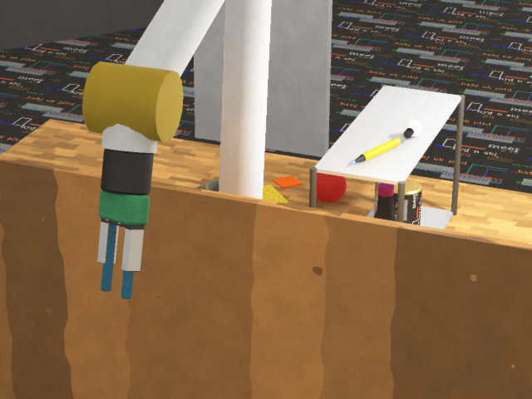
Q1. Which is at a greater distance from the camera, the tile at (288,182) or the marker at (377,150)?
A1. The tile.

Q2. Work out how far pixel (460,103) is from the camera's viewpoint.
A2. About 2.96 m.

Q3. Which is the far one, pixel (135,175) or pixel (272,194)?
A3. Pixel (272,194).

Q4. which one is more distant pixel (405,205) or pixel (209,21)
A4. Pixel (405,205).

